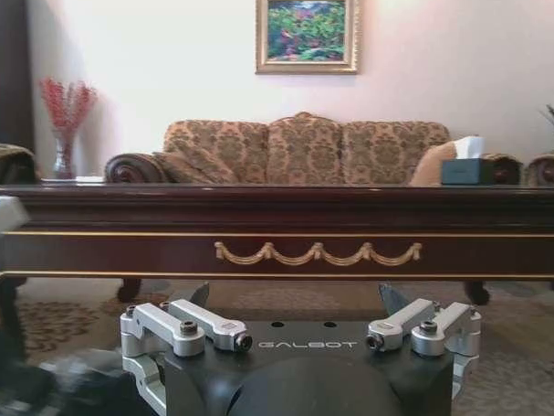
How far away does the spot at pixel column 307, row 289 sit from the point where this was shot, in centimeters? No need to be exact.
169 centimeters
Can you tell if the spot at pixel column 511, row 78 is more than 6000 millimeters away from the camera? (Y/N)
N
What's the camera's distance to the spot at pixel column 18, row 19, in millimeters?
2654 millimeters
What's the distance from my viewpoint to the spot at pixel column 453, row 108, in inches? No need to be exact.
108 inches
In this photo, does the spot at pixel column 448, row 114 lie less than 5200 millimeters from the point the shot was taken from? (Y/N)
Y
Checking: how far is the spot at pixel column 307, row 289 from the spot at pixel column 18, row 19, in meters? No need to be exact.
2.91 meters
